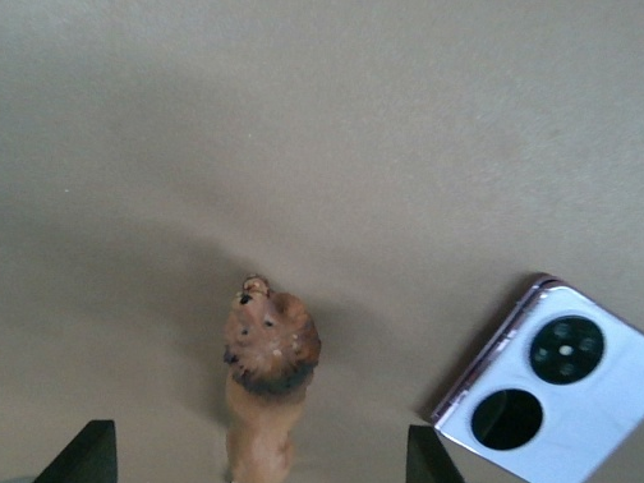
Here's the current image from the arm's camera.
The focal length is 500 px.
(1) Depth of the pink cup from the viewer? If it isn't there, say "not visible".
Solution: not visible
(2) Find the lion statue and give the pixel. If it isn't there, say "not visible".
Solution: (266, 392)
